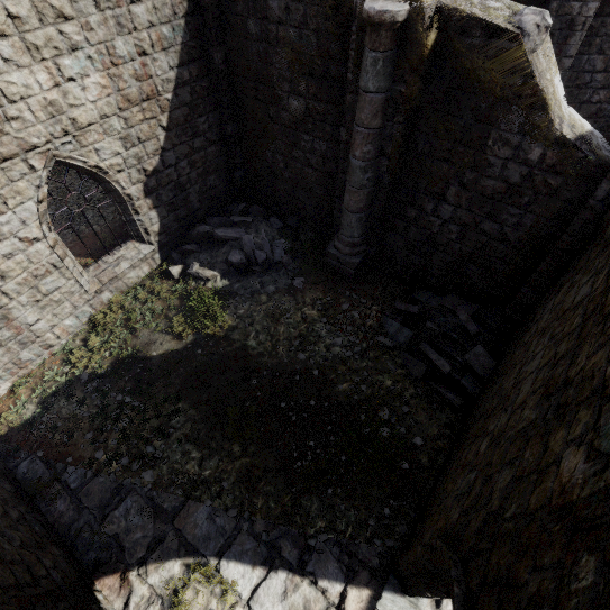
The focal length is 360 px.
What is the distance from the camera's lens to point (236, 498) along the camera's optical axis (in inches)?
284

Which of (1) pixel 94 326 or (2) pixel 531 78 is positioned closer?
(2) pixel 531 78

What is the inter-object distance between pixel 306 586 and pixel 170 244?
8859 mm

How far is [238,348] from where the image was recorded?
9.03 meters

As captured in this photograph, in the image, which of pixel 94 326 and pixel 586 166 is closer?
pixel 586 166

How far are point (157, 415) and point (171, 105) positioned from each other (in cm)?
714

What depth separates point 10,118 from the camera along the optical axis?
20.4 feet

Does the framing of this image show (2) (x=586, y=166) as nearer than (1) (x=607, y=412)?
No

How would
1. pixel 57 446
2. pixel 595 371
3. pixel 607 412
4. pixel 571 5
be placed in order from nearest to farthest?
pixel 607 412, pixel 595 371, pixel 57 446, pixel 571 5

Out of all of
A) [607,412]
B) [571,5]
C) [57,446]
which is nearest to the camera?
[607,412]

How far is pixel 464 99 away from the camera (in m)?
6.22

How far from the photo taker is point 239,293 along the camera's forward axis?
9.98 metres

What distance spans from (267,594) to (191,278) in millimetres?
7352

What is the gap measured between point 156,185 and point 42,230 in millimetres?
2785

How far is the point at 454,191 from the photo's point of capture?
7363 millimetres

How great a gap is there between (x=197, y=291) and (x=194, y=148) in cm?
380

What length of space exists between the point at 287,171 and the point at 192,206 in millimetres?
2964

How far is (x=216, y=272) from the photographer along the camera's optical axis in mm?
10138

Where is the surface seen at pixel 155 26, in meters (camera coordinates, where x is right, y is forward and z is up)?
(-3.01, 7.29, 5.65)

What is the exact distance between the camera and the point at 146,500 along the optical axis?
723 centimetres

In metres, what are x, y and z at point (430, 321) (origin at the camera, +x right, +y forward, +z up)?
(3.15, 8.86, -0.40)

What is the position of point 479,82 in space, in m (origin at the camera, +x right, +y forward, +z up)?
(2.93, 5.87, 3.75)

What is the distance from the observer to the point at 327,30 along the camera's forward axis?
6.83m
